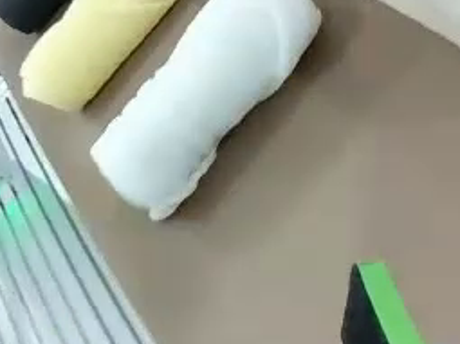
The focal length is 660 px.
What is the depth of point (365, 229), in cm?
41.9
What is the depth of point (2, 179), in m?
0.947
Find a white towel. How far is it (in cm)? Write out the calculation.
Position in the image: (258, 22)
Edge pixels: (168, 57), (243, 117)
Span in the image = sqrt((243 - 168)**2 + (117 - 57)**2) = 96 px
Actual span ~ 7.2 cm
Distance from the camera = focal length * actual span / span in the image = 660 * 7.2 / 96 = 49.5 cm
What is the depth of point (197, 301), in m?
0.476
